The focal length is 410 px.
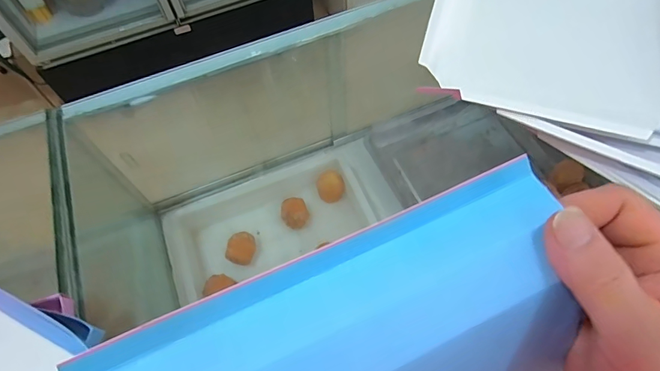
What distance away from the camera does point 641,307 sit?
0.523 feet

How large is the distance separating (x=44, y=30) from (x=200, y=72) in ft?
4.686

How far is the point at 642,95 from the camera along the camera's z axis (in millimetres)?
510

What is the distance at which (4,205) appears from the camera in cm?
60.9

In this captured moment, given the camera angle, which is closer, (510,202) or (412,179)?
(510,202)

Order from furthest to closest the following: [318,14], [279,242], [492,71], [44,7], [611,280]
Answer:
[318,14]
[44,7]
[279,242]
[492,71]
[611,280]

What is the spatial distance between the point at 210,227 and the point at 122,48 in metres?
1.250

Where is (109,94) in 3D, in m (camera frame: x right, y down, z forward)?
(-0.338, -0.139, 0.630)

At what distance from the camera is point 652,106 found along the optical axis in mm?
496

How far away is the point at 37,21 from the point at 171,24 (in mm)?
507

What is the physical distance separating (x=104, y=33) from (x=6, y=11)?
316 millimetres

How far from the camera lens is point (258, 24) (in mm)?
1840

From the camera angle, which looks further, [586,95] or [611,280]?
[586,95]

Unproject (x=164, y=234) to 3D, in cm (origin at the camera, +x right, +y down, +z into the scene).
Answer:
(-35.6, 10.5, 88.3)

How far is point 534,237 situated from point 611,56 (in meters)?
0.496

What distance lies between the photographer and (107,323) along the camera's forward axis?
718 mm

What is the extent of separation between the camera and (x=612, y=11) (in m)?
0.569

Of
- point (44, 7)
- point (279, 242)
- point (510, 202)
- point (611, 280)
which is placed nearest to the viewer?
point (611, 280)

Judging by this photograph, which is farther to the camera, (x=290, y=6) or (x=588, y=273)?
(x=290, y=6)

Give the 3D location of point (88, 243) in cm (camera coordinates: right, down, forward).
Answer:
(-42.2, 10.1, 71.8)

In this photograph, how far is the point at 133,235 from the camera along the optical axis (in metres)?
0.777

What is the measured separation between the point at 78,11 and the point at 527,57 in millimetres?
1709

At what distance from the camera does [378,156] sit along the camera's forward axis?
0.899 metres
